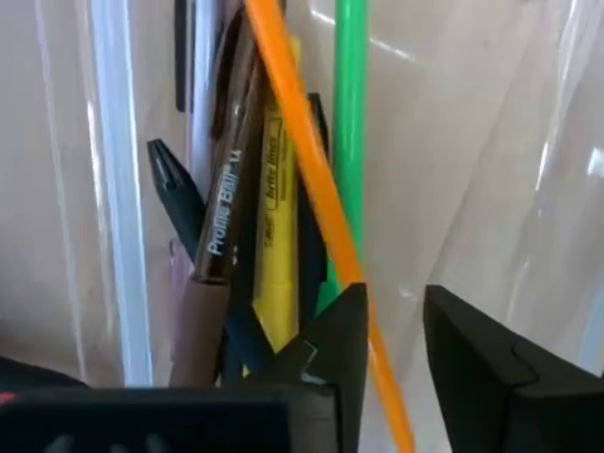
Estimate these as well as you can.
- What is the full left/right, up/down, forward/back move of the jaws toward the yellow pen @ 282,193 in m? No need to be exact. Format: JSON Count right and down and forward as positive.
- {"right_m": -0.03, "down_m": -0.02, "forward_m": 0.02}
